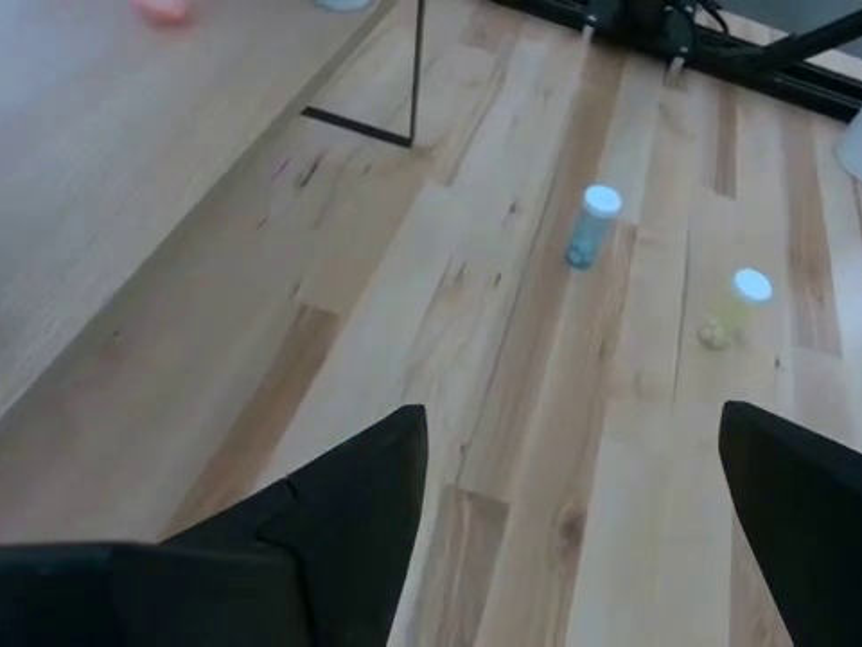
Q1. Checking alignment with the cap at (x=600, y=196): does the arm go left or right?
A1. right

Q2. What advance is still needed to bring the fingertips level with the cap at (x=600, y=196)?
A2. around 0.32 m

